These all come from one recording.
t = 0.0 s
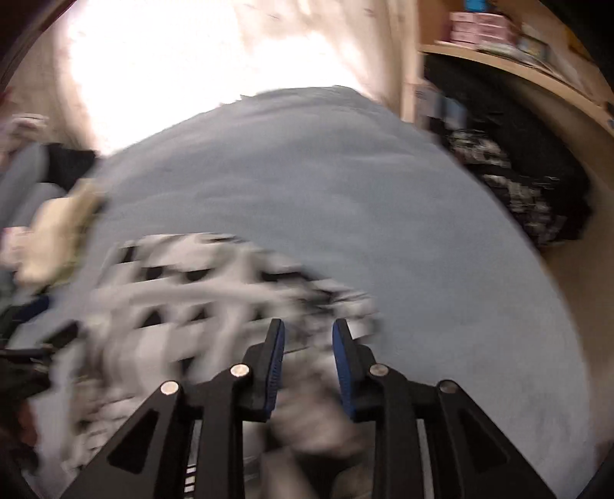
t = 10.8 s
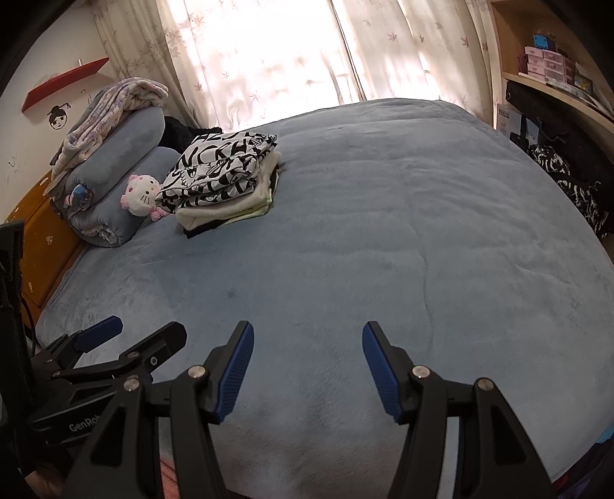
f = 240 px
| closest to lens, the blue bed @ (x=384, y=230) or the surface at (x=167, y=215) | The blue bed @ (x=384, y=230). |
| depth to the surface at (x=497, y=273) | 23.4 centimetres. |
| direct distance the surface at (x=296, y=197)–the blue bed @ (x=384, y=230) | 20.7 centimetres. |
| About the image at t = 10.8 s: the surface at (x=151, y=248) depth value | 53.4 centimetres. |
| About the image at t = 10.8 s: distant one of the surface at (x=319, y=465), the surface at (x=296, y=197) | The surface at (x=296, y=197). |
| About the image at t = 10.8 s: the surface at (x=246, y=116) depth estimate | 108.3 centimetres. |
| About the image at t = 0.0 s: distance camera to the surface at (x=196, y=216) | 31.3 centimetres. |
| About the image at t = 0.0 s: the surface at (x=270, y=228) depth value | 27.9 centimetres. |
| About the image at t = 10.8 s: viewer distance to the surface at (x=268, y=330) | 27.9 centimetres. |
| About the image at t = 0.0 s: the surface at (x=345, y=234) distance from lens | 26.0 centimetres. |
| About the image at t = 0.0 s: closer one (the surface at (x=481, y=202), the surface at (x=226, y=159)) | The surface at (x=481, y=202). |
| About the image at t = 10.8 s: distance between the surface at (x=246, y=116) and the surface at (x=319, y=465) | 141.0 centimetres. |
